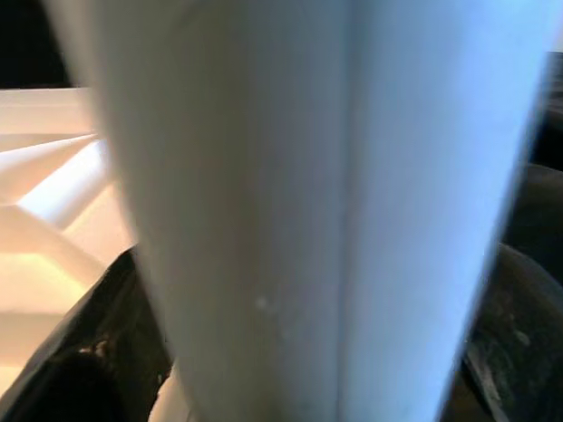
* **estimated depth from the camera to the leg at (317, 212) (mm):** 43
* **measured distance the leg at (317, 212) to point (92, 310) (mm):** 44
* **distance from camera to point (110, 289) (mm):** 63
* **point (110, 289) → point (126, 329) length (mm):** 7
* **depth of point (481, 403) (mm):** 75
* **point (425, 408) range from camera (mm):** 68
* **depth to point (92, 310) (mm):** 62
